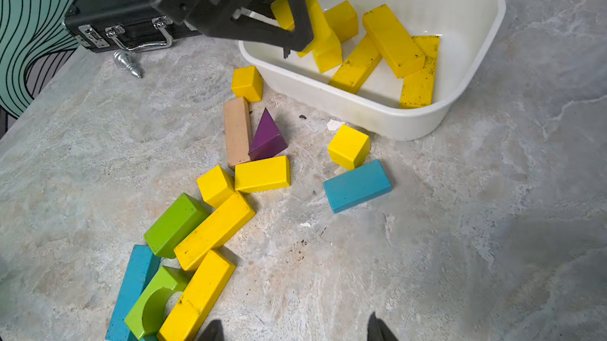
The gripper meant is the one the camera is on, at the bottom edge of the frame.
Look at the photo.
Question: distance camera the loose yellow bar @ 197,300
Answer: about 266 millimeters

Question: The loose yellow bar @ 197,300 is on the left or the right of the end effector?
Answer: left

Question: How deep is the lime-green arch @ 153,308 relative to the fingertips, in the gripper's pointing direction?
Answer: about 126 millimeters

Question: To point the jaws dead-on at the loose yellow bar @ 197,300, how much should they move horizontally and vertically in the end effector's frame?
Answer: 89 millimeters to the left, 130 millimeters down

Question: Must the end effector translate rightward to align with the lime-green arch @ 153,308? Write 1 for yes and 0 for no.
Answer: 0

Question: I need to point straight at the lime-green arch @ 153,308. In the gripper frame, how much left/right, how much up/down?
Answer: 136 millimeters to the left, 142 millimeters down

